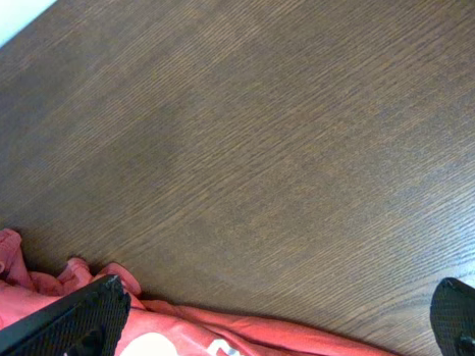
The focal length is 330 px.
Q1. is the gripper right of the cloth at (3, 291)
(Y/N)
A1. Y

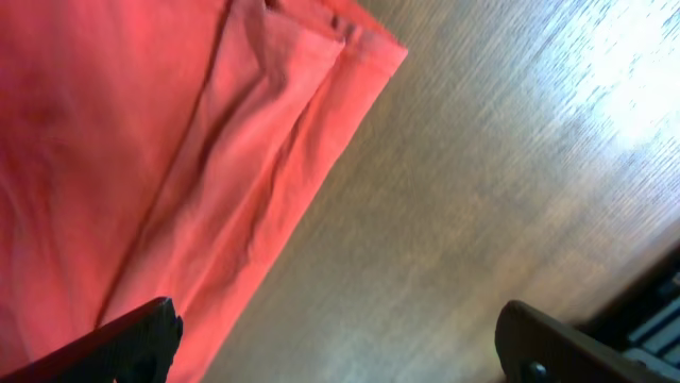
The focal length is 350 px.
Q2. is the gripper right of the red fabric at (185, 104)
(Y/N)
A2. Y

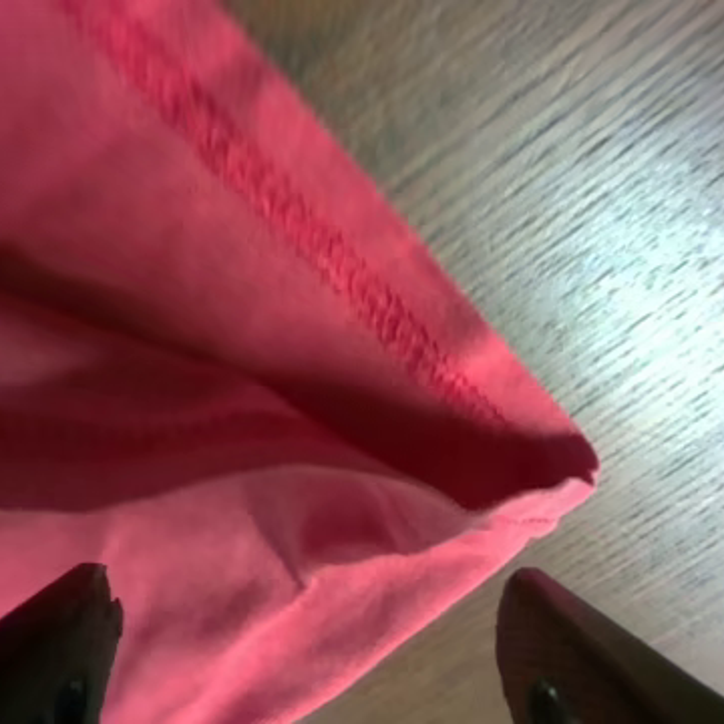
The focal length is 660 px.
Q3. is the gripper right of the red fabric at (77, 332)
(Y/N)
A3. Y

